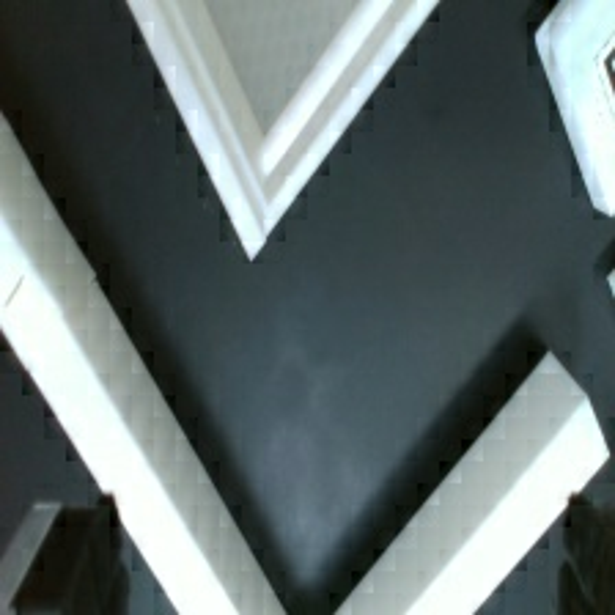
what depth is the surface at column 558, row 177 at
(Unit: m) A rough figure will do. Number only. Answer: 0.20
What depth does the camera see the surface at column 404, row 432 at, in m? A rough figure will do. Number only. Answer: 0.22
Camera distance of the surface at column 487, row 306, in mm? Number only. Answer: 205
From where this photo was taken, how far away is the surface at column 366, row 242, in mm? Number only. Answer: 199
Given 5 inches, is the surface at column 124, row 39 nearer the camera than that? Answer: No
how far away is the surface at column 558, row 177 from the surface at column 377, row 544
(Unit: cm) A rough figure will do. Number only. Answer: 13
